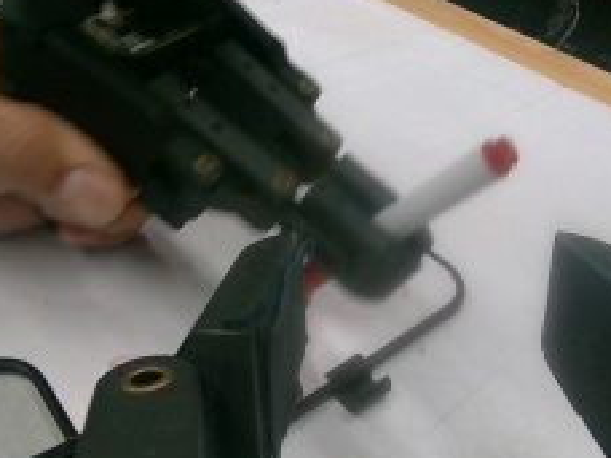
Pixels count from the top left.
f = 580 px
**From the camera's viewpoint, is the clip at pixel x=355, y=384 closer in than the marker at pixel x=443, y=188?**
no

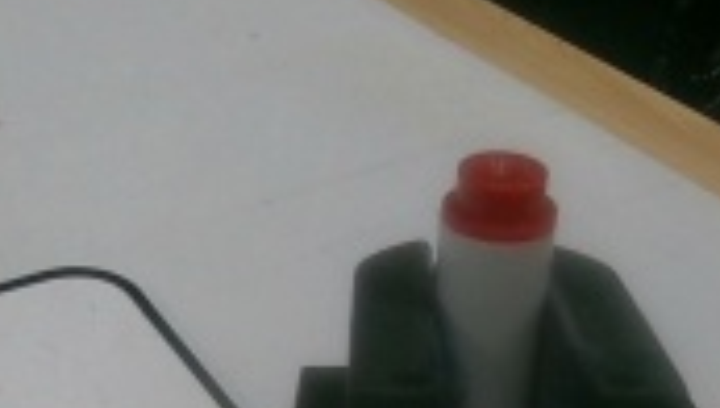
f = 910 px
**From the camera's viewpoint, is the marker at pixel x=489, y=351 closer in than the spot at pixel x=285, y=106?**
yes

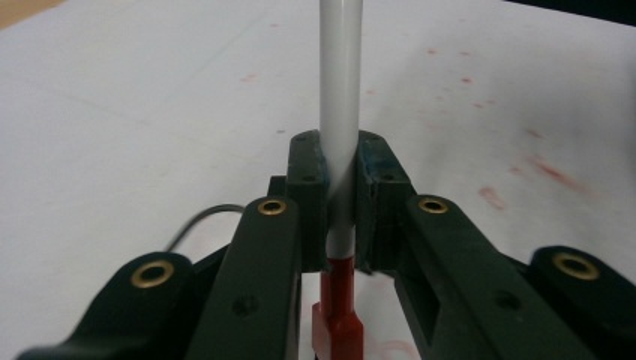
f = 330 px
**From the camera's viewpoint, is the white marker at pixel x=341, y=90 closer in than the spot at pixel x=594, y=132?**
yes

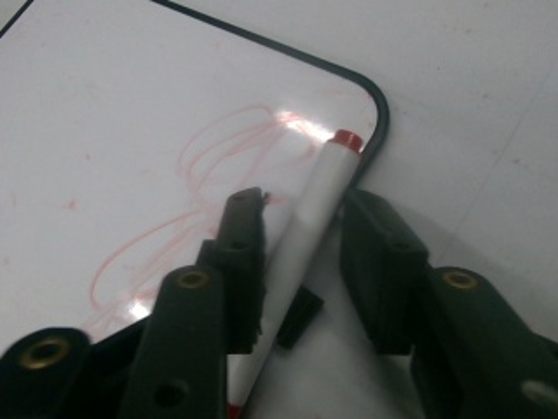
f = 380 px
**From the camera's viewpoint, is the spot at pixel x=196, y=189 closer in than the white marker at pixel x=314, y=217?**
no

